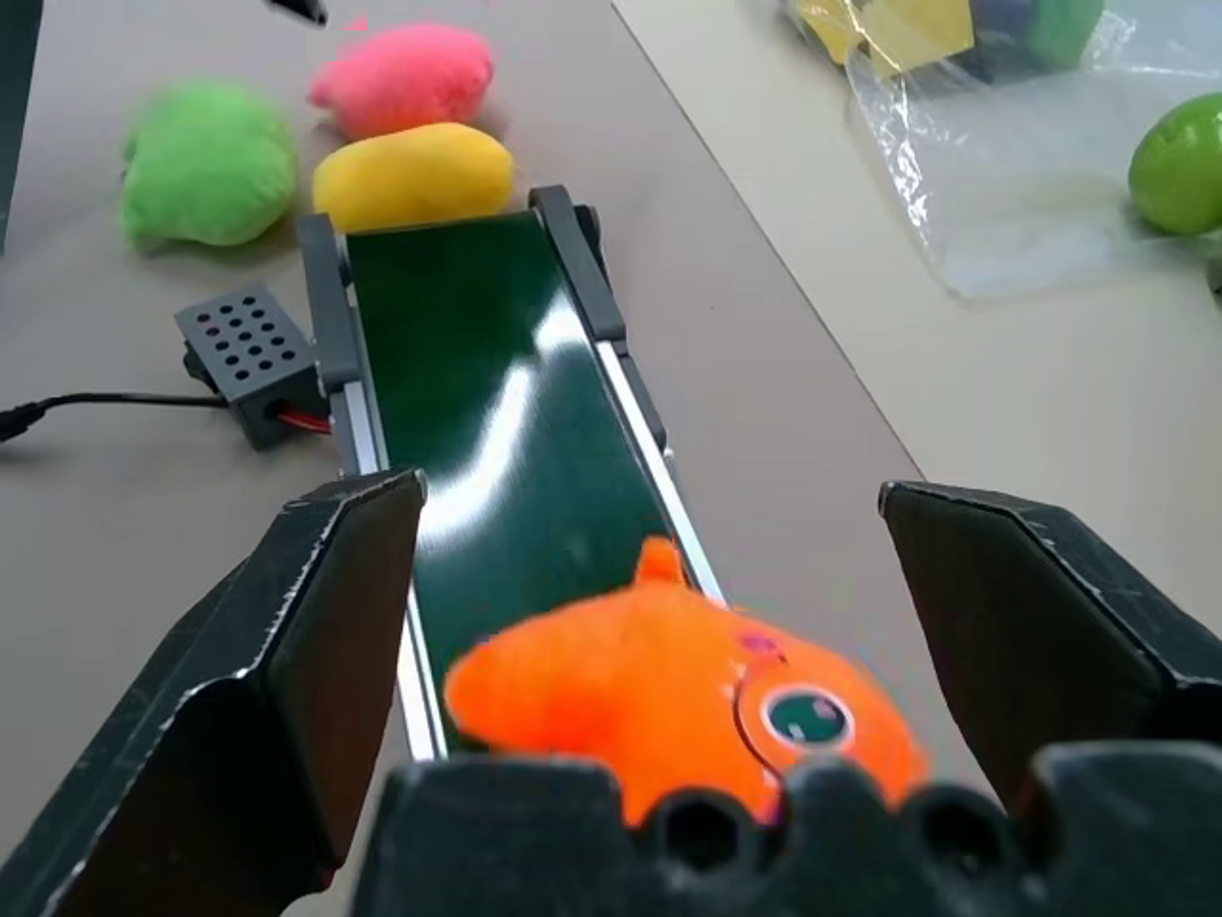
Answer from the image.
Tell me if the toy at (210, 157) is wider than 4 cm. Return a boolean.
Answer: True
